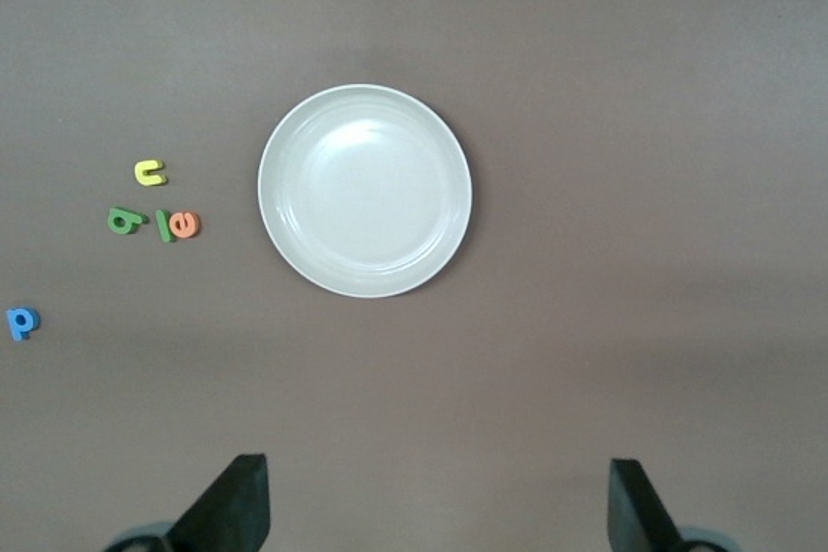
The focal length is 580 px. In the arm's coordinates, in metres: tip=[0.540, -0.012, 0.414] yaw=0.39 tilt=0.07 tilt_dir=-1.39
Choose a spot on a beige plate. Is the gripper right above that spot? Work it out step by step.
Beige plate: at (365, 191)
Going straight down, the gripper lands at: (473, 243)
Error right in the image ≈ -0.102 m
Error up in the image ≈ 0.054 m
Image right, in the arm's axes = (cos(yaw), sin(yaw)) = (cos(0.39), sin(0.39)) = (0.925, 0.380)
Image up, in the arm's axes = (-sin(yaw), cos(yaw)) = (-0.380, 0.925)
Move = error right × image right + error up × image up = -0.102 × (0.925, 0.380) + 0.054 × (-0.380, 0.925) = (-0.115, 0.011) m
New position = tip + move = (0.540, -0.012) + (-0.115, 0.011) = (0.425, -0.001) m
Length of the move = √((-0.115)² + 0.011²) = 0.116 m
Lined up (within 0.02 m)? 0.116 ≥ 0.02, so no
